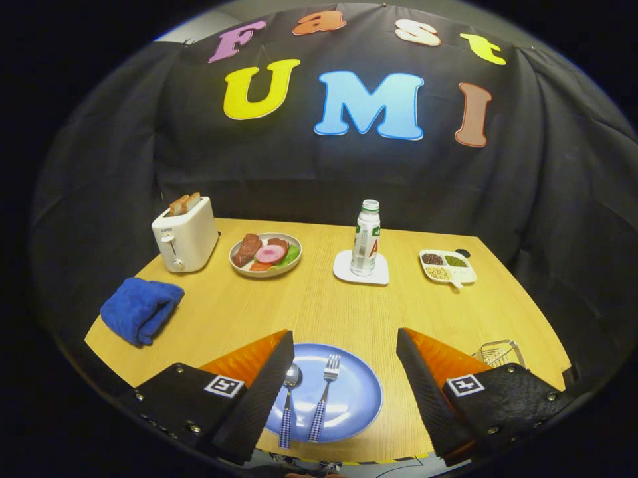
Which one is closer to the lens, the point at (x=384, y=406) or the point at (x=184, y=229), in this image?
The point at (x=384, y=406)

Which one is closer to the lens, the point at (x=316, y=129) or the blue plate @ (x=359, y=397), in this image?
The blue plate @ (x=359, y=397)

Which one is closer to the lens, the point at (x=324, y=96) or the point at (x=175, y=259), in this image?
The point at (x=175, y=259)

Which one is closer to the lens, the point at (x=241, y=236) or the point at (x=189, y=287), in this image?
The point at (x=189, y=287)

Estimate, in the real 3D scene, the distance from the point at (x=184, y=229) to the blue plate @ (x=359, y=397). (in centimeters) Round it.
53 centimeters

What is the true 3D distance from the point at (x=384, y=406) to the point at (x=175, y=259) in centimeters? Round it.
58 centimeters

Estimate the real-world distance between the point at (x=316, y=129) and the point at (x=241, y=236). (in centimeters) Round it.
49 centimeters

